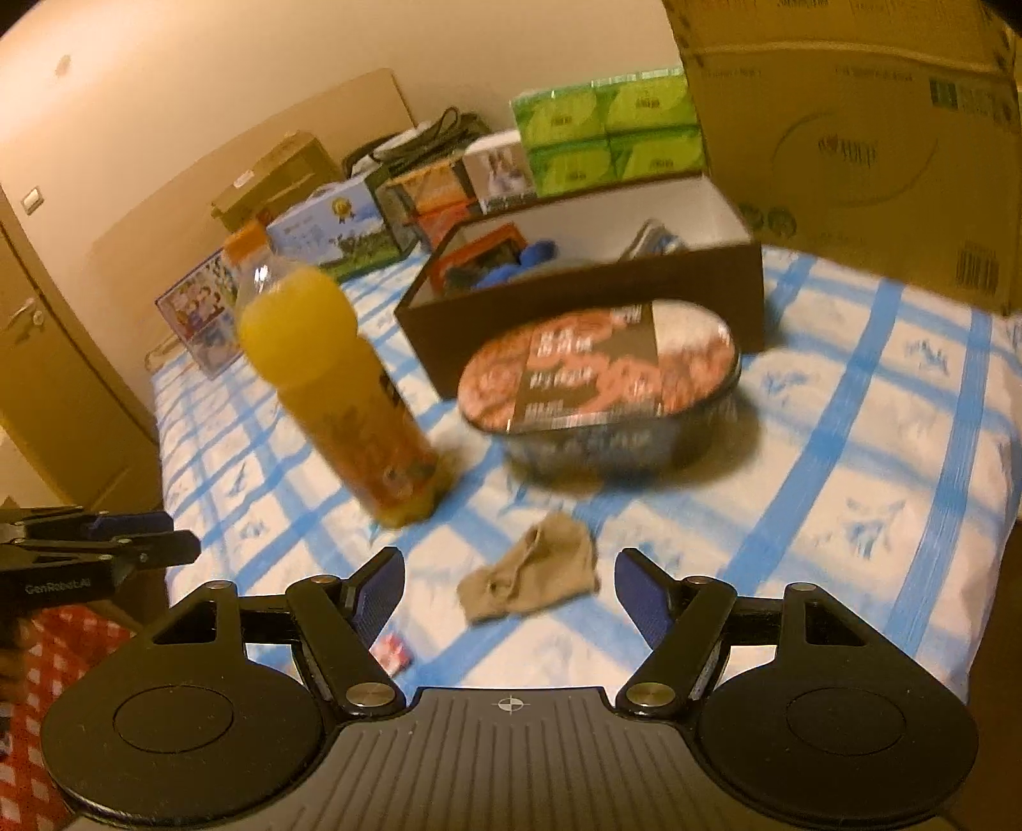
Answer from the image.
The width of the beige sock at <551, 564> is 4.8 cm.
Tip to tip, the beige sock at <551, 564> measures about 9.9 cm.
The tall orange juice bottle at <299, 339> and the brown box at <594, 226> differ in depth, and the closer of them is the tall orange juice bottle.
